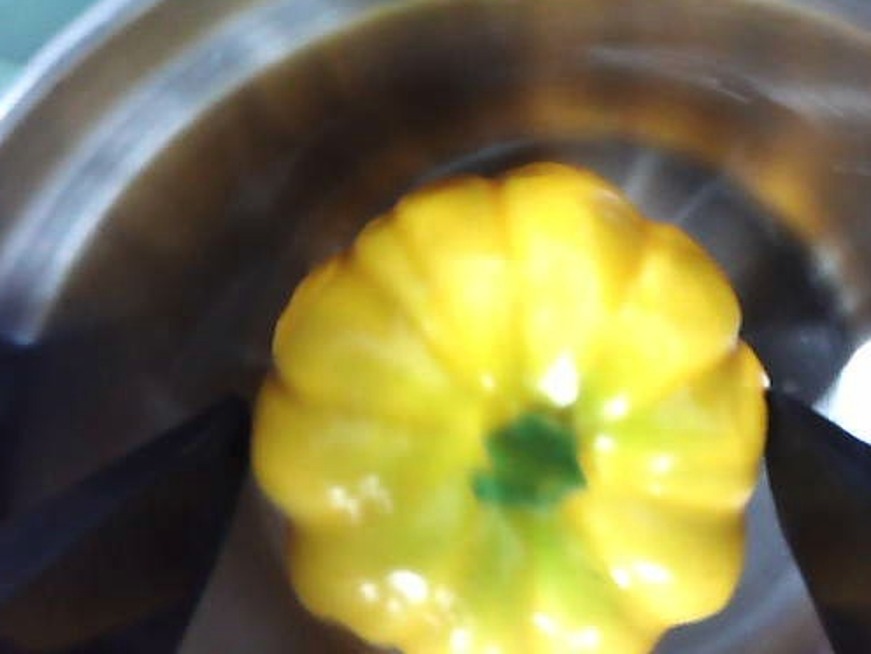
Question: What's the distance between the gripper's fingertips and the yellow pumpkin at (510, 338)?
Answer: 29 millimetres

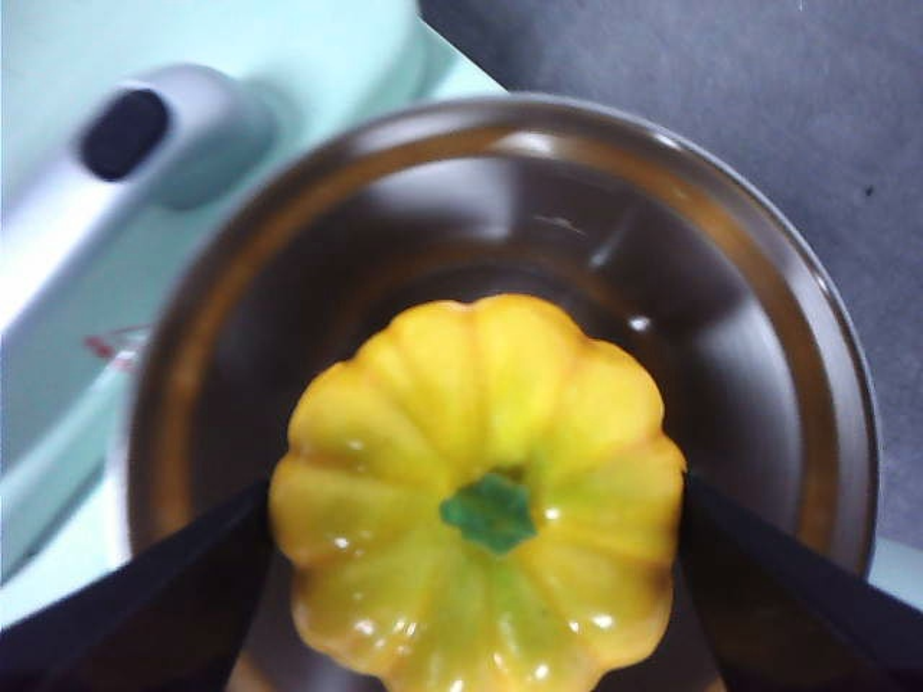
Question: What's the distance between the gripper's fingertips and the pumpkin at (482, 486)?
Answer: 27 millimetres

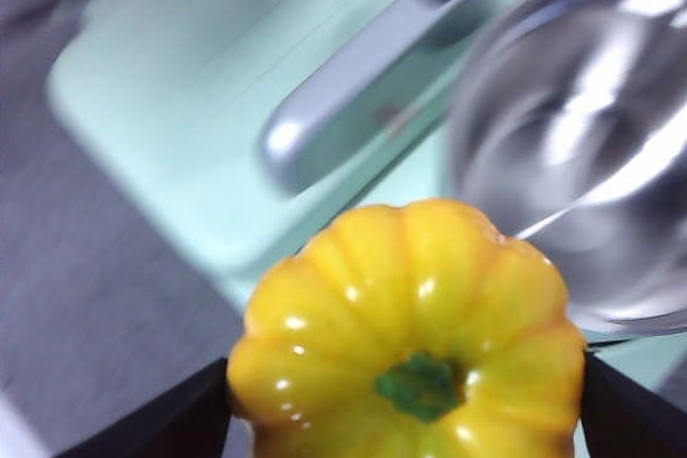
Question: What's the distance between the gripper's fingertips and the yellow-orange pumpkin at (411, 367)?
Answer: 25 millimetres

